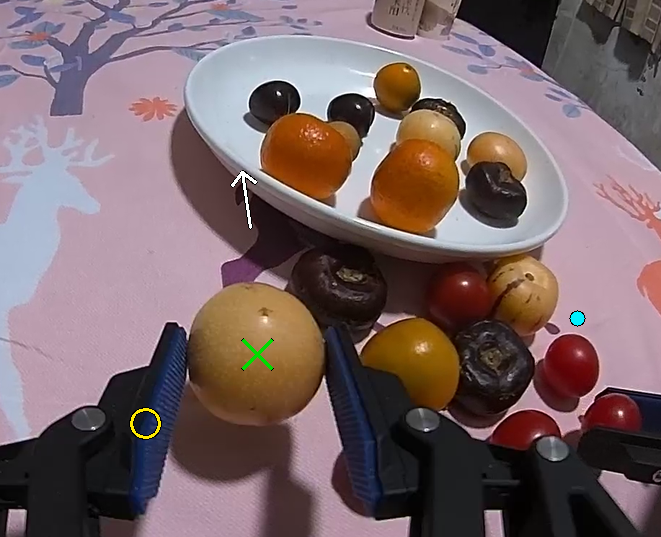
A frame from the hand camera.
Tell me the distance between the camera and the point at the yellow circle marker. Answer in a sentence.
It's roughly 7.8 cm from the lens.

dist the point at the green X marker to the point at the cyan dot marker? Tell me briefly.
Just about 20.8 cm.

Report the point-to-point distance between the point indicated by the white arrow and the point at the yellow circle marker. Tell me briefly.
About 13.2 cm apart.

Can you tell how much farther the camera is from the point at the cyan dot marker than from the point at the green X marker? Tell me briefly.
12.6 cm farther.

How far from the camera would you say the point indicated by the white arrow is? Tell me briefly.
Around 18.8 cm.

